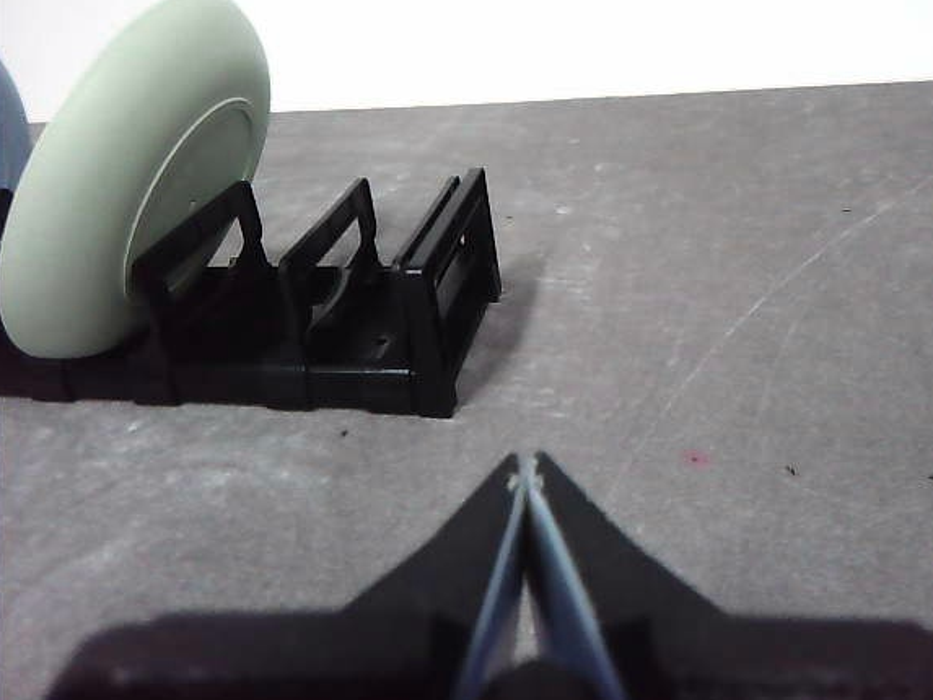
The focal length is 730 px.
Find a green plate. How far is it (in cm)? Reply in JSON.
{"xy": [132, 170], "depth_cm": 30.1}
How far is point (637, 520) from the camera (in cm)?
28.0
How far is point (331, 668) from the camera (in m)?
0.052
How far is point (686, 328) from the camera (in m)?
0.385
